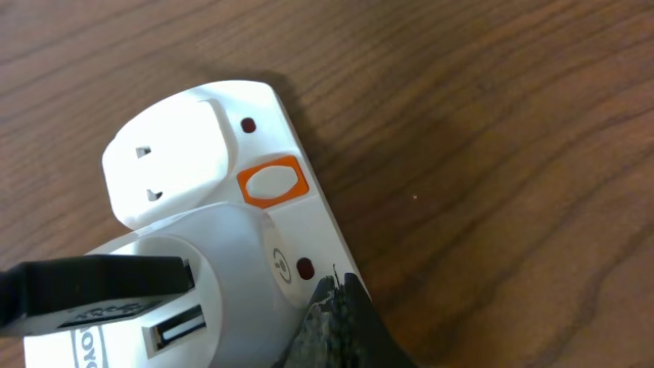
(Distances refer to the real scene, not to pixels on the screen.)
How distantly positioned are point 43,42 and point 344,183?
0.198 m

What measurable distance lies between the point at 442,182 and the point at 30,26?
0.250 metres

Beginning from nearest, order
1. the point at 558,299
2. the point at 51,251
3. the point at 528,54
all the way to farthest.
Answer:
the point at 558,299, the point at 528,54, the point at 51,251

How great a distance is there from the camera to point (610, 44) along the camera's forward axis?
12.5cm

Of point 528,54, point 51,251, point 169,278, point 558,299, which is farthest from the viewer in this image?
point 51,251

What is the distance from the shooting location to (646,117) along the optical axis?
4.56 inches

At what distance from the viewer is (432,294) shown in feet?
0.378

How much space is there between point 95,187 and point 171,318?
118 millimetres

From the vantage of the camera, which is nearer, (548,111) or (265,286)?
(265,286)

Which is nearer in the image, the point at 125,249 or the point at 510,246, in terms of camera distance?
the point at 125,249

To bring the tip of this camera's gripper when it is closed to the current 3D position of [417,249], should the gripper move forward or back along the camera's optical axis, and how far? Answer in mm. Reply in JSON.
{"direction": "forward", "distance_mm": 25}

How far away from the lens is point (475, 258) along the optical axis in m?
0.115

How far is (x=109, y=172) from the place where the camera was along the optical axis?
11.7 cm

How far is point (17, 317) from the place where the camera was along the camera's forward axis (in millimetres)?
47

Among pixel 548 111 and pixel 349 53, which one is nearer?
pixel 548 111

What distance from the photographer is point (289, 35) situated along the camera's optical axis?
15.6 centimetres

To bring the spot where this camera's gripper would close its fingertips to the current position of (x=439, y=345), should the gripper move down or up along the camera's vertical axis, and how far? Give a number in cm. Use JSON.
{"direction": "down", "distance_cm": 2.0}

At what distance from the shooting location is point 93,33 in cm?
18.4

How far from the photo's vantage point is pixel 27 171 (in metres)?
0.168

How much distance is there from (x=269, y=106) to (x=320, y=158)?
0.095ft

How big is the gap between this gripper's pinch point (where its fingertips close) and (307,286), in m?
0.008

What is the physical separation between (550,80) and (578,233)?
0.058 meters

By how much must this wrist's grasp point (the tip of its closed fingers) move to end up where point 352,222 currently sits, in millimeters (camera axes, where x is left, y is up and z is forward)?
(-11, 19, 33)

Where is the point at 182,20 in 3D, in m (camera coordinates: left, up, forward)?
(0.074, 0.084, 0.172)

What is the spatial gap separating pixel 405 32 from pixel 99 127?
15.5 cm

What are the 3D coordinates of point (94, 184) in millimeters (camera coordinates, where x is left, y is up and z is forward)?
(110, -1, 157)

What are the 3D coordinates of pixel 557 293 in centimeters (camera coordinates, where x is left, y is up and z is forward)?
(-7.7, -3.7, 10.8)
